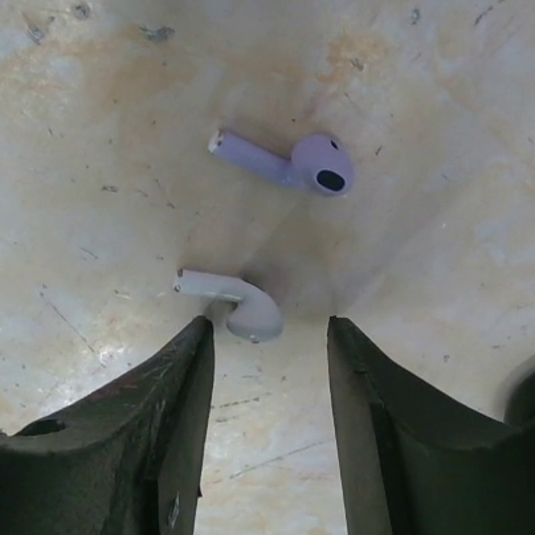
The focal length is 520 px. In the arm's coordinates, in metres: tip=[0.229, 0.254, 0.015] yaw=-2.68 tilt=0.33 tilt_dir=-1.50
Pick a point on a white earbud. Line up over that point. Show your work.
White earbud: pixel (256, 321)
Spot straight below the gripper: (274, 326)
Error right in the image ≈ -0.005 m
Error up in the image ≈ 0.004 m
Image right, in the arm's axes = (cos(yaw), sin(yaw)) = (cos(-2.68), sin(-2.68)) = (-0.895, -0.445)
Image up, in the arm's axes = (-sin(yaw), cos(yaw)) = (0.445, -0.895)
Move = error right × image right + error up × image up = -0.005 × (-0.895, -0.445) + 0.004 × (0.445, -0.895) = (0.006, -0.001) m
Target = tip + move = (0.229, 0.254) + (0.006, -0.001) = (0.235, 0.253) m
Length of the move = √(0.006² + (-0.001)²) = 0.006 m
Lined up already (within 0.02 m)? 0.006 < 0.02, so yes
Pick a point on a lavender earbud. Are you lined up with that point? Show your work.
Lavender earbud: pixel (318, 166)
Spot straight below the gripper: (274, 326)
Error right in the image ≈ 0.009 m
Error up in the image ≈ 0.054 m
Image right, in the arm's axes = (cos(yaw), sin(yaw)) = (cos(-2.68), sin(-2.68)) = (-0.895, -0.445)
Image up, in the arm's axes = (-sin(yaw), cos(yaw)) = (0.445, -0.895)
Move = error right × image right + error up × image up = 0.009 × (-0.895, -0.445) + 0.054 × (0.445, -0.895) = (0.016, -0.052) m
Target = tip + move = (0.229, 0.254) + (0.016, -0.052) = (0.245, 0.202) m
Length of the move = √(0.016² + (-0.052)²) = 0.054 m
Lined up (within 0.02 m)? 0.054 ≥ 0.02, so no
